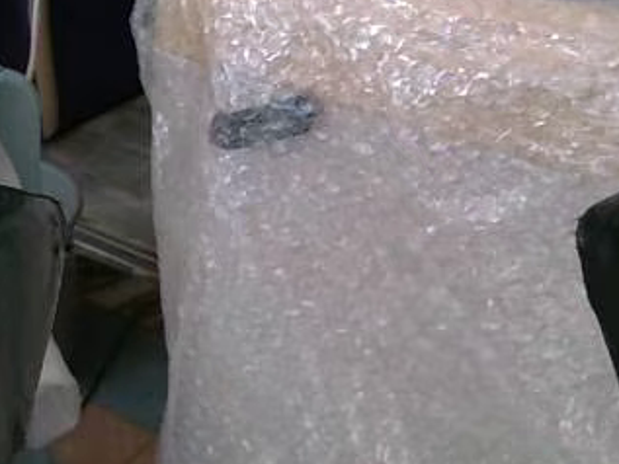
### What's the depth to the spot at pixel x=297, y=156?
Roughly 34.6 cm.

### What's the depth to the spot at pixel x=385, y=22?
Roughly 30.8 cm.

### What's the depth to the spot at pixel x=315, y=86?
Roughly 33.3 cm.

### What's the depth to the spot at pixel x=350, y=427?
Roughly 36.2 cm.

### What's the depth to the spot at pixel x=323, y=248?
Roughly 34.8 cm.

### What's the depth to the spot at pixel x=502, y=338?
Roughly 30.6 cm.

